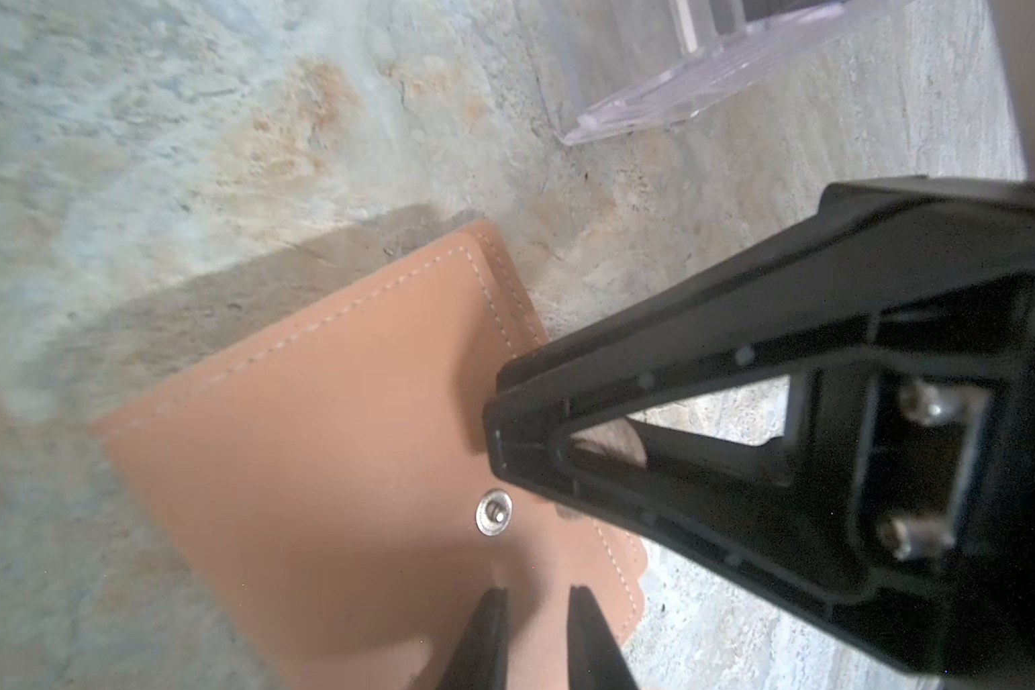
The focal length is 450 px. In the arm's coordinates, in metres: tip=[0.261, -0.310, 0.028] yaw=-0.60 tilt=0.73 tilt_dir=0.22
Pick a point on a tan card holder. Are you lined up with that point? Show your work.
Tan card holder: pixel (301, 459)
Going straight down, the gripper lands at: (494, 574)
Offset right in the image ≈ -0.043 m
Offset up in the image ≈ 0.031 m
Image right, in the arm's axes = (cos(yaw), sin(yaw)) = (cos(-0.60), sin(-0.60)) = (0.825, -0.565)
Image up, in the arm's axes = (-sin(yaw), cos(yaw)) = (0.565, 0.825)
Move = offset right * image right + offset up * image up = -0.043 * (0.825, -0.565) + 0.031 * (0.565, 0.825) = (-0.018, 0.050) m
New position = tip + move = (0.261, -0.310) + (-0.018, 0.050) = (0.243, -0.260) m
Distance to move = sqrt((-0.018)^2 + 0.050^2) = 0.053 m
Lined up (within 0.02 m)? 0.053 >= 0.02, so no
